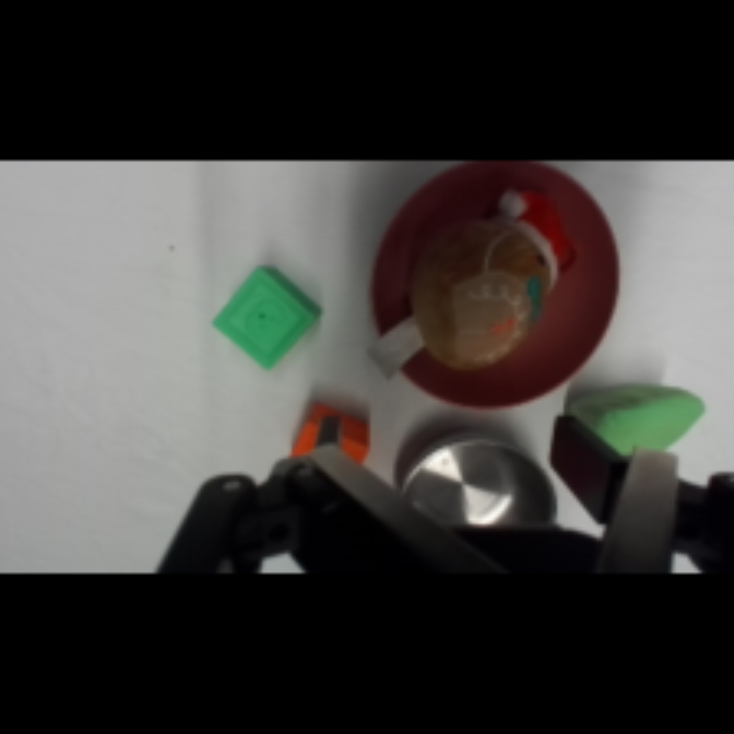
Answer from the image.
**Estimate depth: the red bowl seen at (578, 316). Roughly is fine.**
The camera is 32 cm from the red bowl seen at (578, 316).

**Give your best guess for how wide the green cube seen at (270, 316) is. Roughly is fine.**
6 cm wide.

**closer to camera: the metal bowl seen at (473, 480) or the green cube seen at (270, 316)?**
the green cube

